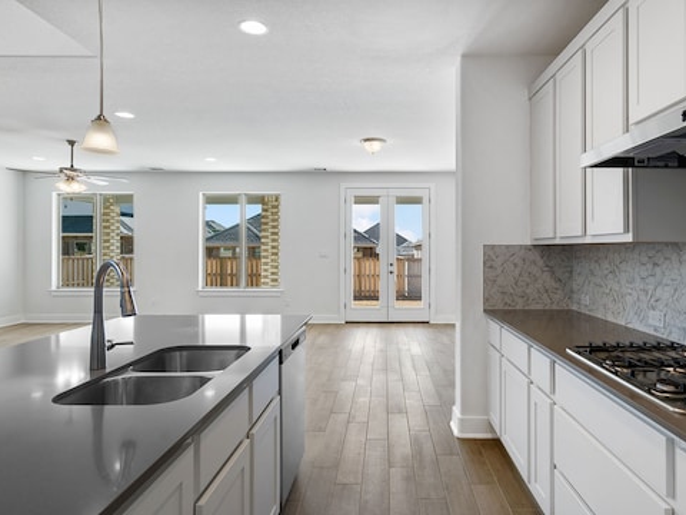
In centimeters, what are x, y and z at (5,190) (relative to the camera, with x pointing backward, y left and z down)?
(-870, 579, -115)

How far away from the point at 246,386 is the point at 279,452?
2.38 feet

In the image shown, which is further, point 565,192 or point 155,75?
point 155,75

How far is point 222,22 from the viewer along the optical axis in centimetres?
293

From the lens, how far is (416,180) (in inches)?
332

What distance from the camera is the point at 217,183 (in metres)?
8.78

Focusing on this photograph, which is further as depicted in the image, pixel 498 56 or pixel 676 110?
pixel 498 56

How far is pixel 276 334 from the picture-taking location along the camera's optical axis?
242cm

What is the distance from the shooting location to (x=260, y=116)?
5037mm

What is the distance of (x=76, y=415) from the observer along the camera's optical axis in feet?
3.98

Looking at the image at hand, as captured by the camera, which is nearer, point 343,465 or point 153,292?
point 343,465

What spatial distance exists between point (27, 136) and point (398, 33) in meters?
5.30

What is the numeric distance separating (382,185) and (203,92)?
4.60 meters

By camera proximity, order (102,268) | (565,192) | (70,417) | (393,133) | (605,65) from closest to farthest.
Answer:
(70,417)
(102,268)
(605,65)
(565,192)
(393,133)

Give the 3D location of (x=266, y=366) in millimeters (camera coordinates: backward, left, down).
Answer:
(-1950, 304, 443)

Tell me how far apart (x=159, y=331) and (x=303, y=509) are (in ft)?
3.84

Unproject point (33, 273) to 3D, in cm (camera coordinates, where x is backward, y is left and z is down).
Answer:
(-910, 558, 30)

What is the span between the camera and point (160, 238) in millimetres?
8830

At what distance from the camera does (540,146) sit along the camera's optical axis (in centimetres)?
298

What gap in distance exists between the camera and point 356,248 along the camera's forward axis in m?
8.61

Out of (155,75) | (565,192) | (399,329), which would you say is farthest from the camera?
(399,329)

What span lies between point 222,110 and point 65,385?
153 inches

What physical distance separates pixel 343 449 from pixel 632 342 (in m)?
1.91
